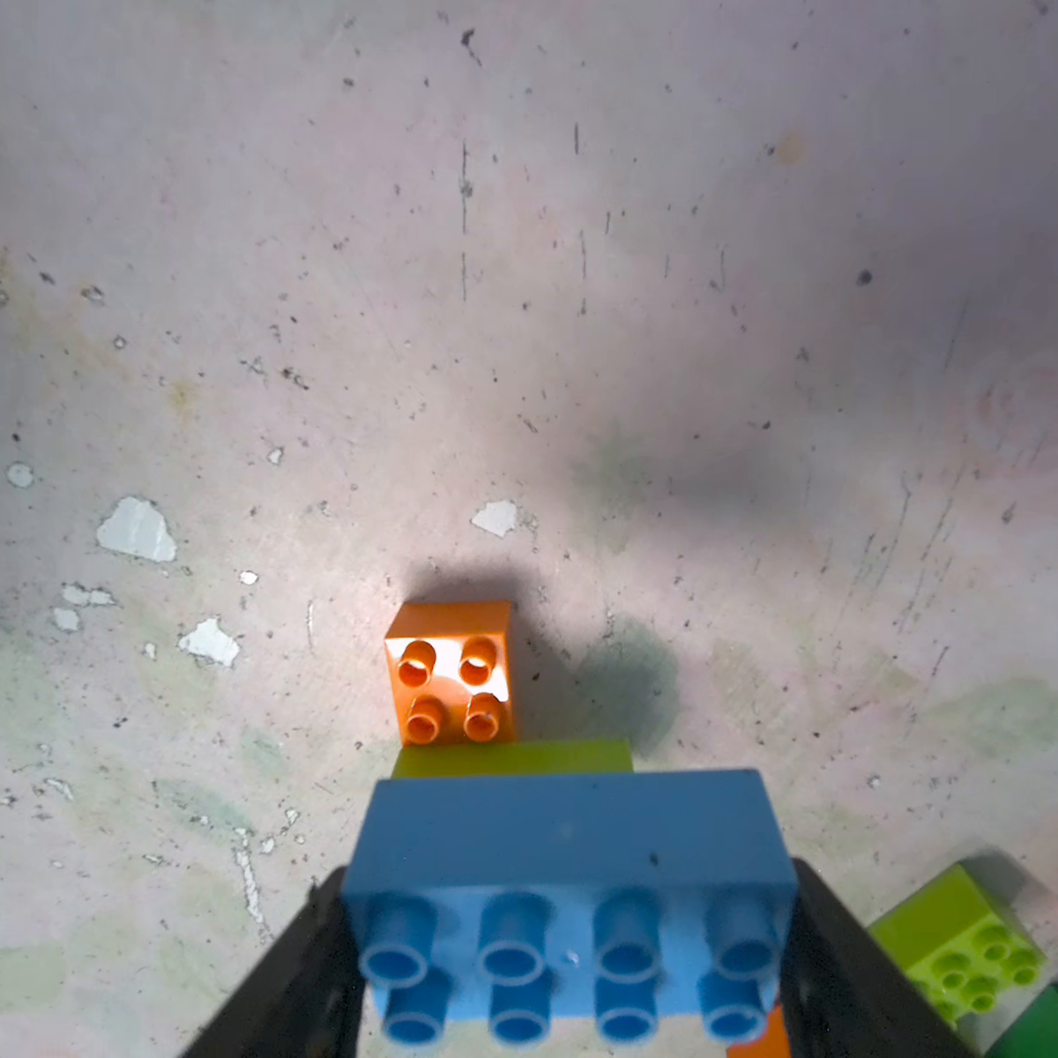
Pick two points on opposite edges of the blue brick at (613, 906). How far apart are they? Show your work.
Physical size ≈ 6.0 cm
Opposite edges: (348, 908), (792, 906)
Size in the image = √((792 - 348)² + (908 - 906)²) = 444 px
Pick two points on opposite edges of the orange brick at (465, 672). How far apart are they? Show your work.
Physical size ≈ 2.9 cm
Opposite edges: (389, 675), (510, 671)
Size in the image = √((510 - 389)² + (675 - 671)²) = 121 px
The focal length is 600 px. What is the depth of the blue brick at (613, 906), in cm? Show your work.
Depth = focal length · physical size / size in the image = 600 · 6.0 / 444 = 8.1 cm
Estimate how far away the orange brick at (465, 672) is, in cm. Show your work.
Depth = focal length · physical size / size in the image = 600 · 2.9 / 121 = 14.4 cm
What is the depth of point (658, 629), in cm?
17.7
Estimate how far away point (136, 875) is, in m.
0.211
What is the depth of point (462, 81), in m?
0.134
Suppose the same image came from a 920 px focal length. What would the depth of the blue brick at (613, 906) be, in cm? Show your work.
Depth = focal length · physical size / size in the image = 920 · 6.0 / 444 = 12.4 cm
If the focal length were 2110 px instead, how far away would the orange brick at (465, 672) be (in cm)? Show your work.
Depth = focal length · physical size / size in the image = 2110 · 2.9 / 121 = 50.6 cm
